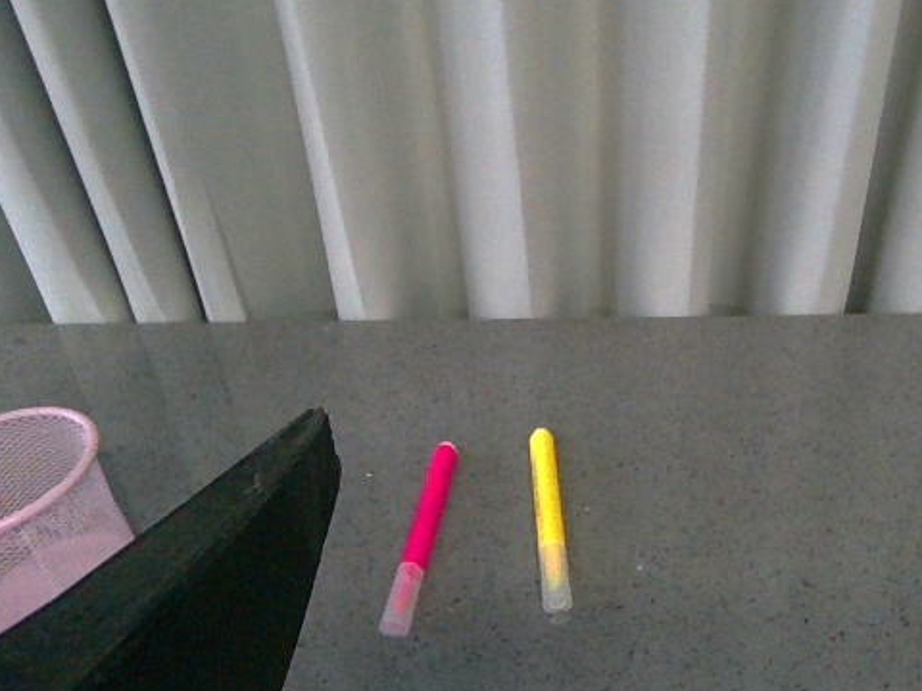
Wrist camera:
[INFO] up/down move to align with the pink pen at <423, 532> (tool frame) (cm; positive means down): 29
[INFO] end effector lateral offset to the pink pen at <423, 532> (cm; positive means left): 10
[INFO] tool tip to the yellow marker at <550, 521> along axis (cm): 24
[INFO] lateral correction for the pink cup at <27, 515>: left
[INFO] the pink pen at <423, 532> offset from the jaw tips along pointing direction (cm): 23
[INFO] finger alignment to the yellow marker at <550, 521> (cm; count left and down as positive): 2, 29
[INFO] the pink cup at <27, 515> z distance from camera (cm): 34
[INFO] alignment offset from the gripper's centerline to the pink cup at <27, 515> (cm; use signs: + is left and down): 25, 20
